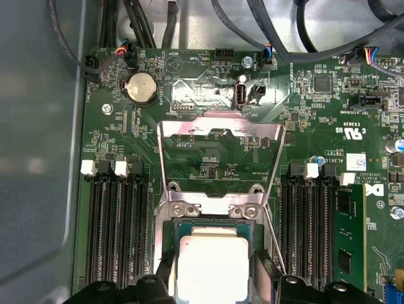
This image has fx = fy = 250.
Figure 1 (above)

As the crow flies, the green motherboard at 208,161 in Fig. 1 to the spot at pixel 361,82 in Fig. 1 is 5 inches.
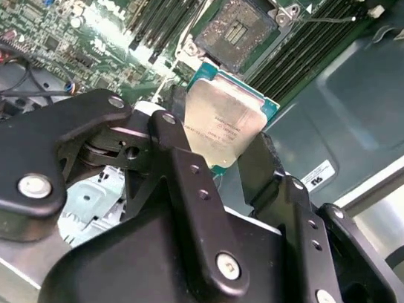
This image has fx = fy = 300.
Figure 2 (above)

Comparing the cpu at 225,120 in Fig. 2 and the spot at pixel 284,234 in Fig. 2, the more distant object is the cpu at 225,120 in Fig. 2.
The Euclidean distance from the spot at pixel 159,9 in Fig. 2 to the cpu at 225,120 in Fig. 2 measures 6 inches.
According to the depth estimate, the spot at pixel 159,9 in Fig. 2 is 10 inches from the camera.
